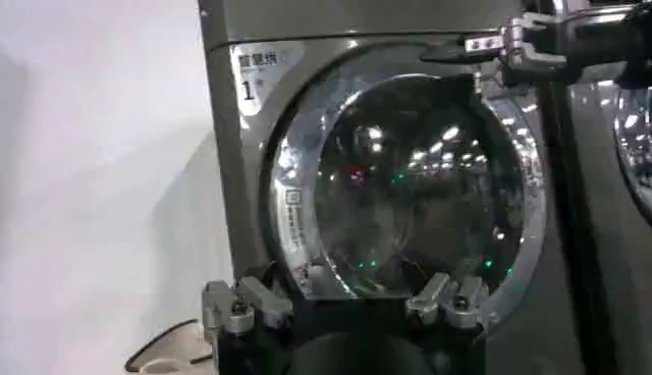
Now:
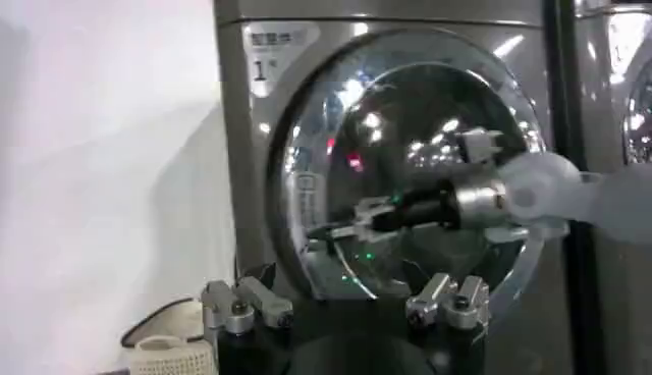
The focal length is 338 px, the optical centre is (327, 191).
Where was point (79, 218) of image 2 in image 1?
[82, 245]
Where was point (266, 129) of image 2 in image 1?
[257, 147]
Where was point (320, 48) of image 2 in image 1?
[306, 65]
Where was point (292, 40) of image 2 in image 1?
[278, 59]
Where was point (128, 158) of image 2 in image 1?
[129, 183]
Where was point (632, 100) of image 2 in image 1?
[621, 99]
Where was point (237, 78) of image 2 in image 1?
[226, 100]
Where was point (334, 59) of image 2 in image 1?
[320, 75]
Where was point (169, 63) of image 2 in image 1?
[166, 89]
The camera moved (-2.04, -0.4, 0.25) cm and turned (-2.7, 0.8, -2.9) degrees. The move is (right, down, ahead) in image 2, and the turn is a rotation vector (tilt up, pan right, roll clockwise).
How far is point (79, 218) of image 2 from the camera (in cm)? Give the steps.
In image 1: (82, 245)
Lens distortion: small
Without the rotation = (82, 245) rotated by (2.7, -0.8, 2.9) degrees = (74, 217)
Shift in x = 74 - 79 = -5 px, too small to triangulate
Estimated depth ≈ 120.5 cm
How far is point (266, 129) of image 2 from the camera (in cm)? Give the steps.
In image 1: (257, 147)
Lens distortion: small
Without the rotation = (257, 147) rotated by (2.7, -0.8, 2.9) degrees = (254, 127)
Shift in x = 254 - 266 = -12 px
Pixels from centre = 254 - 327 = -73 px
Depth = (focal length × move right - pixels from centre × move ahead) / shift = (338 × (-2.04) - (-73) × 0.25) / (-12) = (-689.52 - (-18.25)) / (-12) = -671.27 / (-12) = 55.9 cm
